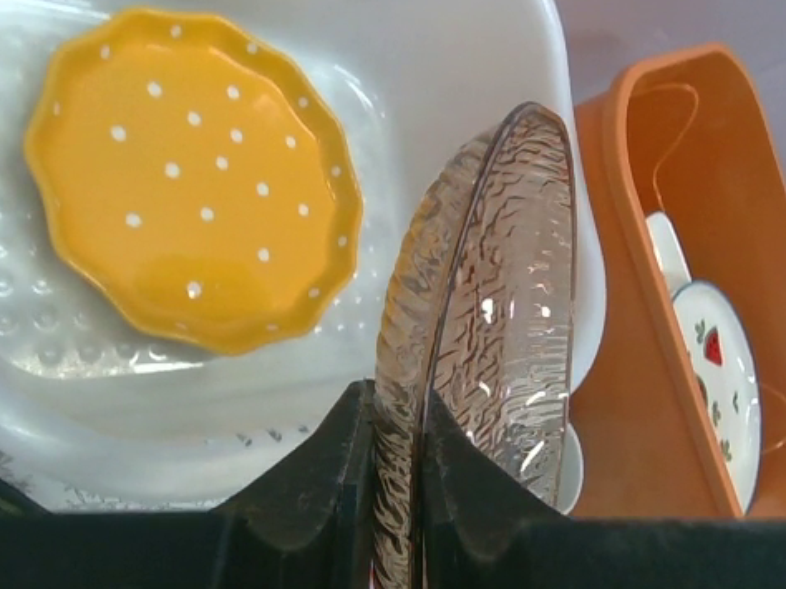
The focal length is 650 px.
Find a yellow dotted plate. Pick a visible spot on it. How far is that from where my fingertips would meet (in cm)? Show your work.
Where the fingertips would meet: at (395, 401), depth ≈ 14.9 cm
Yellow dotted plate: at (188, 155), depth ≈ 36.6 cm
Ahead = object depth - fingertip depth = 36.6 - 14.9 = 21.7 cm
Right of the fingertips ≈ -11.9 cm
Down from the fingertips ≈ -11.3 cm
Distance = sqrt(ahead^2 + right^2 + down^2) = sqrt(21.7^2 + (-11.9)^2 + (-11.3)^2) = 27.2 cm
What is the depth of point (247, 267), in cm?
38.0
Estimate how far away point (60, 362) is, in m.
0.31
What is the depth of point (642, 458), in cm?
45.3
